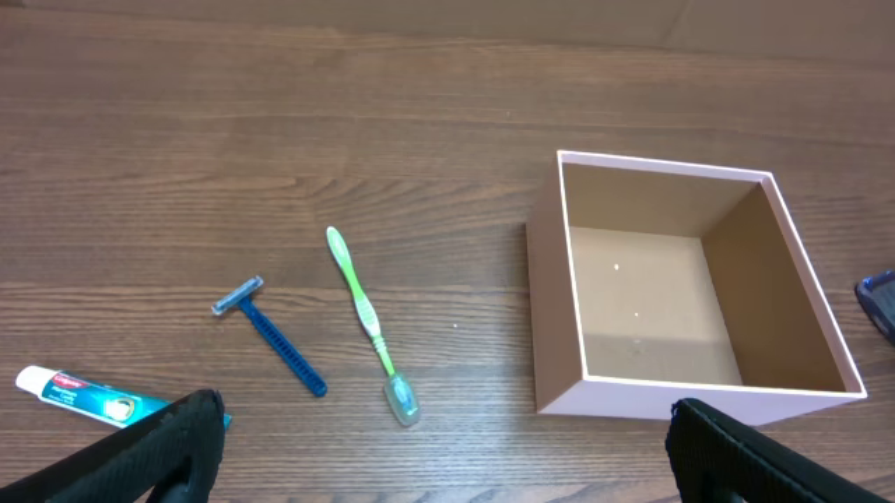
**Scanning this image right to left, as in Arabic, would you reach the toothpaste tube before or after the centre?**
After

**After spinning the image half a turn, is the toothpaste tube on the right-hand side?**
Yes

